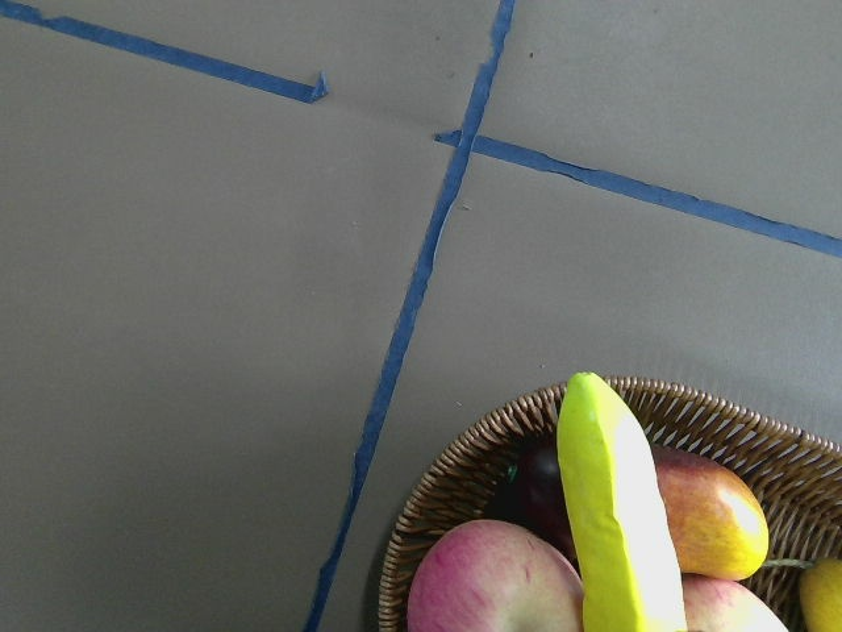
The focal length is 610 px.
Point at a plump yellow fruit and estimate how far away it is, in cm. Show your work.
Position in the image: (612, 497)
Opposite edges: (568, 512), (661, 497)
Size in the image = sqrt((661 - 568)^2 + (512 - 497)^2) = 94 px
Physical size ≈ 3.7 cm
Distance = focal length * physical size / size in the image = 610 * 3.7 / 94 = 24.0 cm
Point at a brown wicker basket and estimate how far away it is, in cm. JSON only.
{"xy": [791, 466], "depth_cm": 30.1}
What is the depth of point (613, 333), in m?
0.340
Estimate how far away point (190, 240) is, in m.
0.357
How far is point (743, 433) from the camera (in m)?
0.296
